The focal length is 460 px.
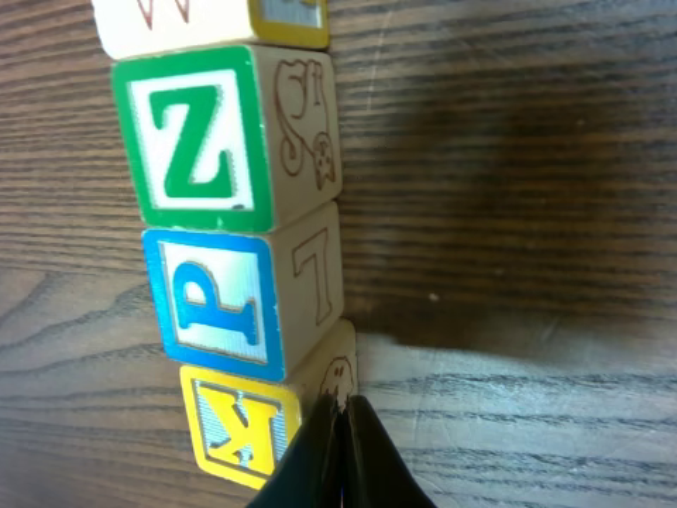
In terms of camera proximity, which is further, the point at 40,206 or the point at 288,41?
the point at 40,206

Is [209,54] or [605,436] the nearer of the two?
[209,54]

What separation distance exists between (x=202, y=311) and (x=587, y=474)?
0.092 m

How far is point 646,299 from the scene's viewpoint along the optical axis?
0.086m

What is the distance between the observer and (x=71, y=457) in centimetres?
19.2

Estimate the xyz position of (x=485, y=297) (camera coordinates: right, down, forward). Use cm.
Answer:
(3.2, 0.9, 9.8)

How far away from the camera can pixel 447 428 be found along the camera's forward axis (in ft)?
0.372

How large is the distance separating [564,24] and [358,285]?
6.6 cm

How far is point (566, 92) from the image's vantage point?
80 millimetres

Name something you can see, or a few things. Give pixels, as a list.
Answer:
- red letter (182, 6)

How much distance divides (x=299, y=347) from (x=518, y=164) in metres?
0.055

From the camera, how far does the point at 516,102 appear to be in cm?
8.4

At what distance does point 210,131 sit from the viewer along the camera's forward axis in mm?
75

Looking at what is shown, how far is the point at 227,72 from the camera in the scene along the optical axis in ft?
0.231

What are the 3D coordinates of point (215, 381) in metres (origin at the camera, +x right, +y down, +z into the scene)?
(-0.026, 0.027, 0.095)

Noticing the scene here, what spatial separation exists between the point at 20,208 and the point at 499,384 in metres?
0.156

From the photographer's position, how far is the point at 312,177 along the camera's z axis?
0.088 meters
